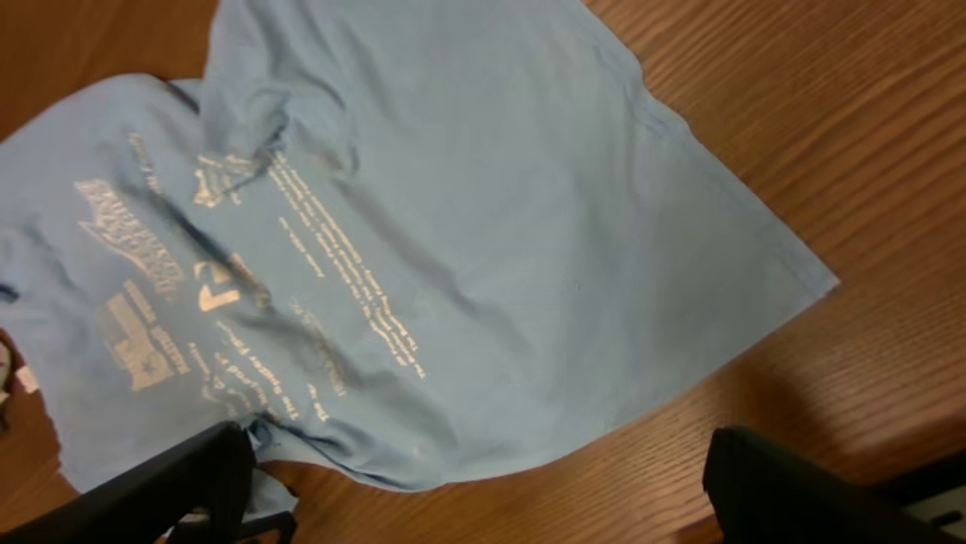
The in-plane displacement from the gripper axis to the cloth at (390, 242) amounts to 6.6 centimeters to the left and 5.8 centimeters down.
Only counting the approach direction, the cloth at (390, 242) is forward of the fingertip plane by 25.9 centimeters.
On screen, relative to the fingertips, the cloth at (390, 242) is higher.
